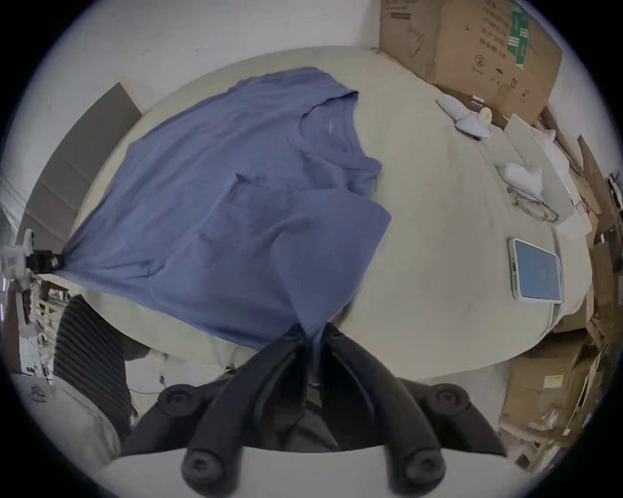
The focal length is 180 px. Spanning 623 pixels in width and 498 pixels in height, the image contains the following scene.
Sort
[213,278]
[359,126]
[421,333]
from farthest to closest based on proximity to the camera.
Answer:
[359,126], [213,278], [421,333]

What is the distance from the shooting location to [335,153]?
0.612 feet

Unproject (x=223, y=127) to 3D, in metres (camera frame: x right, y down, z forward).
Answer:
(-0.135, -0.187, 0.222)

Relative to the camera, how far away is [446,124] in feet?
0.690

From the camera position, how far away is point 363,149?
0.194 metres

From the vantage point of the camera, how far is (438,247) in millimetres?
148

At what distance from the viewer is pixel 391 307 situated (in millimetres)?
138

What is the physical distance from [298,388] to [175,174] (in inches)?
11.37

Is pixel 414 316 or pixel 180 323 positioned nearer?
pixel 414 316

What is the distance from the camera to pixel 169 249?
0.167 m

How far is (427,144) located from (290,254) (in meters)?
0.234

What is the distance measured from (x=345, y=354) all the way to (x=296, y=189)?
0.483ft

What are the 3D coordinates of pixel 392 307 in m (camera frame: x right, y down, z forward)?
(0.067, 0.048, 0.137)

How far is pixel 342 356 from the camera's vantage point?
0.070m

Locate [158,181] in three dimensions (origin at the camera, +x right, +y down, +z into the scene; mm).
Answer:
(-233, -104, 205)

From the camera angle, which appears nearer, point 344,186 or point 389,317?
point 389,317

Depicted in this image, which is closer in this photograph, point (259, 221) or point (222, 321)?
point (222, 321)

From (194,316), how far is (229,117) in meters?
0.290

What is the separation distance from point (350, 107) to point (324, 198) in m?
0.198

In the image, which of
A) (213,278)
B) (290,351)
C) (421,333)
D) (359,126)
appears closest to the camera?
(290,351)

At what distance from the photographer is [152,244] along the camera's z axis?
0.564 ft

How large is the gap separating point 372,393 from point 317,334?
0.049 meters

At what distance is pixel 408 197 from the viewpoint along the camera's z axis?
16.8 cm
